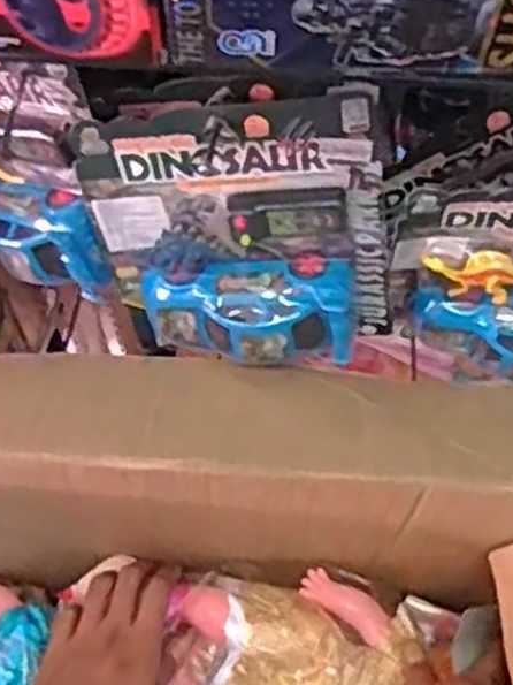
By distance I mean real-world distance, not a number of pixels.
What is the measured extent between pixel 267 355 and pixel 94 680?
243 mm

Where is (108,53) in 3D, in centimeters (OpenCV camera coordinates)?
(-7.1, -13.8, 41.9)

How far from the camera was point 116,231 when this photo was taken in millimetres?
626

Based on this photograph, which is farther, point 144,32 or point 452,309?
point 452,309

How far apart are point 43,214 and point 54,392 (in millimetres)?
128

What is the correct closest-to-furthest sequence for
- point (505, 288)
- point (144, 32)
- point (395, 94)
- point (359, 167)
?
1. point (144, 32)
2. point (359, 167)
3. point (505, 288)
4. point (395, 94)

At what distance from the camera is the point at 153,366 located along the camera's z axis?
25.71 inches

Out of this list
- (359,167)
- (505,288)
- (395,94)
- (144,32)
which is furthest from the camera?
(395,94)

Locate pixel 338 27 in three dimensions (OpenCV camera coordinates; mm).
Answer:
(38, -145, 400)

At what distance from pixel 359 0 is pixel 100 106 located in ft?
0.781

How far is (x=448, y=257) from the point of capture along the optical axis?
0.615 metres

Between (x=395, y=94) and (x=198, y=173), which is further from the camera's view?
(x=395, y=94)

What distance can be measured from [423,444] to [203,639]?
231 millimetres

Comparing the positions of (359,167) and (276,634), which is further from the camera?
(276,634)

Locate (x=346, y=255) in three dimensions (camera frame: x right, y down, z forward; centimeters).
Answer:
(6.3, -6.2, 62.4)

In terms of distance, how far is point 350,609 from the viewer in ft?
2.373

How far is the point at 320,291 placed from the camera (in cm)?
61.1

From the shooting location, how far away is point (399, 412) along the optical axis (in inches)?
25.60

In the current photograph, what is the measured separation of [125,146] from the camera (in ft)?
1.883

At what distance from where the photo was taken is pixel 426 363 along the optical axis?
99.1cm

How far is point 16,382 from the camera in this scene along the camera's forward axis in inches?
25.32

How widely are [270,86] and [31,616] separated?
1.479 ft

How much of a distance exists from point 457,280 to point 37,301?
0.673 meters
